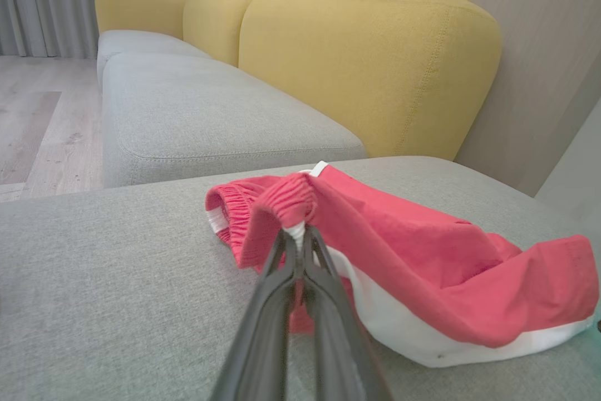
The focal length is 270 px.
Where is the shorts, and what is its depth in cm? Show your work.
Pixel: (420, 261)
Endpoints: (208, 216), (588, 324)
Size in pixels = √((588 − 208)² + (324 − 216)²) = 395 px
True size ≈ 31.6 cm
Distance = focal length × true size / size in pixels = 270 × 31.6 / 395 = 21.6 cm
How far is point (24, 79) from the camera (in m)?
1.698
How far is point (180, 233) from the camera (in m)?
0.221
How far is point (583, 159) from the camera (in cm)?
79.3
